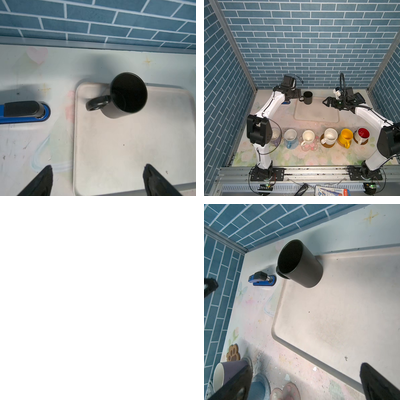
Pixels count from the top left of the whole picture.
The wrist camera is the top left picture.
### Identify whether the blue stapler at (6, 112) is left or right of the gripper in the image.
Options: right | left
left

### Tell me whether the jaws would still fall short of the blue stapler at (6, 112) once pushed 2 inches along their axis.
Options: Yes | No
Yes

